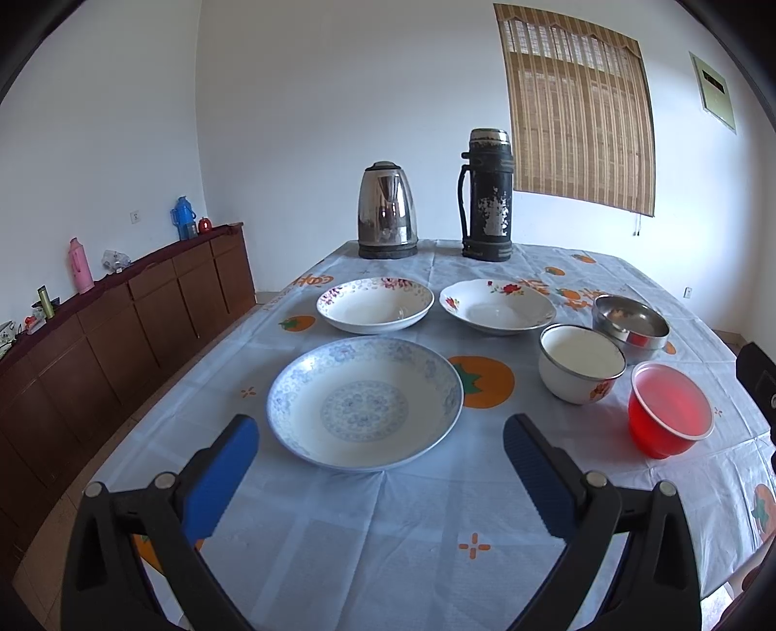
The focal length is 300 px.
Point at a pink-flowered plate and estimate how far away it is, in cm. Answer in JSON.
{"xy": [364, 305], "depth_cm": 48.9}
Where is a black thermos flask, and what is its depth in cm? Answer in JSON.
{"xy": [491, 163], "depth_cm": 56.5}
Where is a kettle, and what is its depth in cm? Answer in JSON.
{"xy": [386, 209], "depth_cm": 68.7}
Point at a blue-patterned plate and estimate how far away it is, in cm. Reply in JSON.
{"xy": [359, 404], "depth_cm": 28.3}
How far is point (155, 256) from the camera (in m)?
1.636
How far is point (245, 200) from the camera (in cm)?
216.9
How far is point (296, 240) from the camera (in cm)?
224.1
